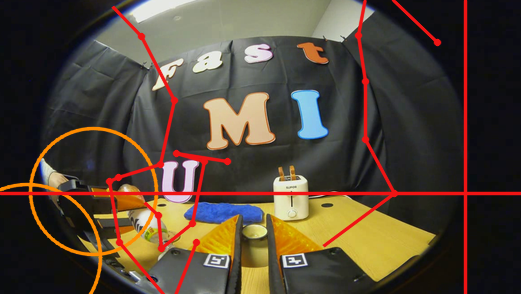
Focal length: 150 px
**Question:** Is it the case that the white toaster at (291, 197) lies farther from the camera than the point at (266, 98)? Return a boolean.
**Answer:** false

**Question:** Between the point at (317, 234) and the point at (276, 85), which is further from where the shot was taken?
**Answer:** point at (276, 85)

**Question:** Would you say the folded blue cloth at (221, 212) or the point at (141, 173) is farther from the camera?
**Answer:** point at (141, 173)

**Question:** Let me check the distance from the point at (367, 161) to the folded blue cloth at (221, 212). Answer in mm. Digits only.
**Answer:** 770

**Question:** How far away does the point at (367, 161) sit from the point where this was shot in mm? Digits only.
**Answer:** 606

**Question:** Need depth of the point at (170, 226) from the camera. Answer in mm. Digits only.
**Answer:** 395

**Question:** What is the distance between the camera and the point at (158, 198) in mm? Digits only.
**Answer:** 755

